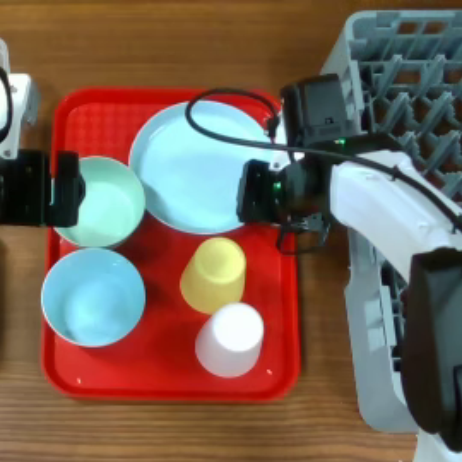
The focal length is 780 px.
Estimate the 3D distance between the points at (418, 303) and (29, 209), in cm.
32.8
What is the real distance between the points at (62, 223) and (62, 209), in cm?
1.2
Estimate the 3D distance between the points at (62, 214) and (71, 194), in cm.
2.0
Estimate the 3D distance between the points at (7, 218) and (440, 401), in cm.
38.0
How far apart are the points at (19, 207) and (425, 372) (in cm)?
35.5
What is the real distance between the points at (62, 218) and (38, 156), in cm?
5.8
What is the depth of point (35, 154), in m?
0.668
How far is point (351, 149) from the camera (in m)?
0.686
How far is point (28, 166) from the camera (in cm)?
67.1
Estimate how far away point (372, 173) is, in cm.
64.2
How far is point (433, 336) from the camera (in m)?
0.504
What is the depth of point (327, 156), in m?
0.680
